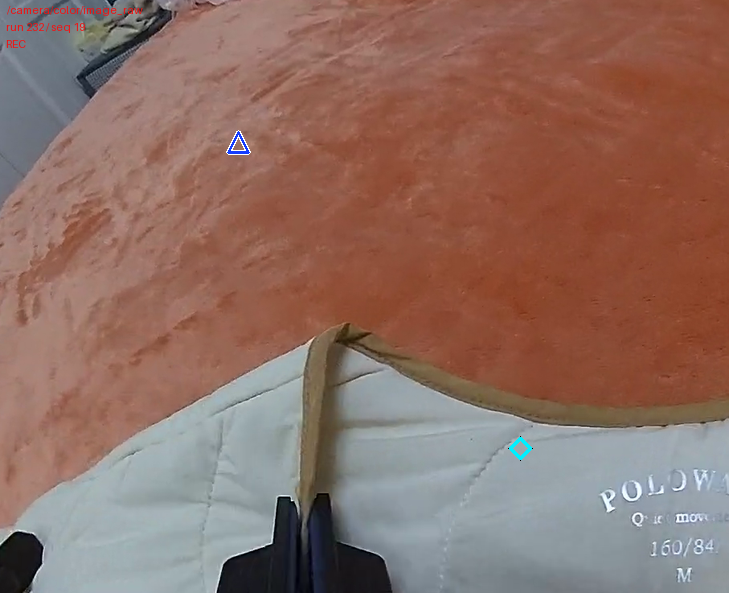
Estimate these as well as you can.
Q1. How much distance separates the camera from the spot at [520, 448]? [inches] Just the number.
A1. 4.5

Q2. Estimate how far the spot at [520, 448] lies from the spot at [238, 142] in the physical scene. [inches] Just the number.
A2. 10.1

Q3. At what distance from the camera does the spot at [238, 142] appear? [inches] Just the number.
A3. 11.8

